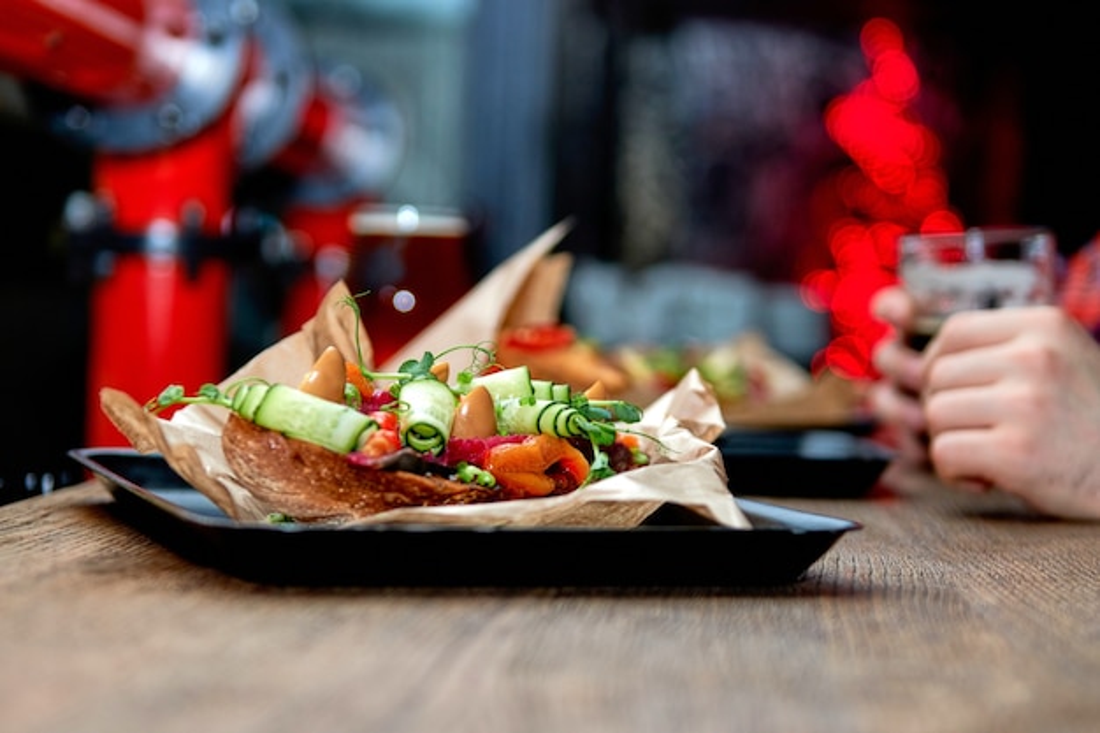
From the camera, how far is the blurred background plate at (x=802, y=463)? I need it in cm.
106.1 centimetres
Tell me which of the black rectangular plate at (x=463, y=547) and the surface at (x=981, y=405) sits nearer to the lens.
the black rectangular plate at (x=463, y=547)
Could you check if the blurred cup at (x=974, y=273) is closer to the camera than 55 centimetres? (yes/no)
no
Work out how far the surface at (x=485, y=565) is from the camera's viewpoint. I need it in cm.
72.3 centimetres
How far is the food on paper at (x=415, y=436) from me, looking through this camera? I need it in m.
0.755 metres
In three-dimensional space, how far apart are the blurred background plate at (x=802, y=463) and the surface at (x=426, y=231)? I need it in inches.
12.1 inches
